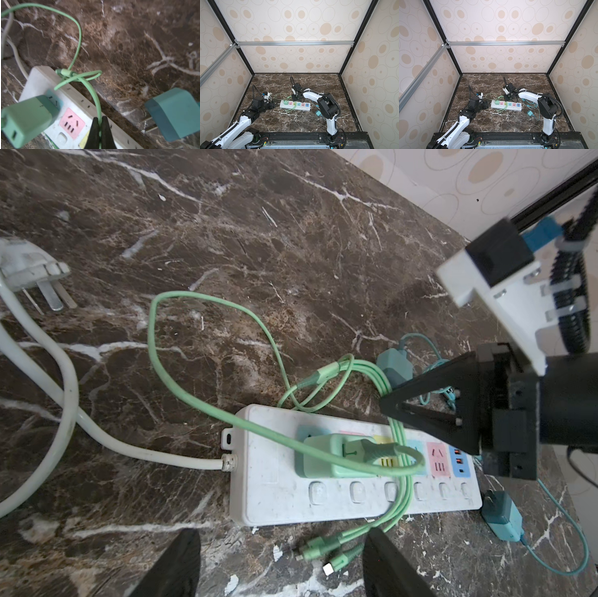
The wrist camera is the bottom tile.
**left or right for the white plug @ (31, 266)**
left

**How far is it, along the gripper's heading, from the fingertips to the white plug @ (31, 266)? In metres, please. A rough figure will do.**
0.10

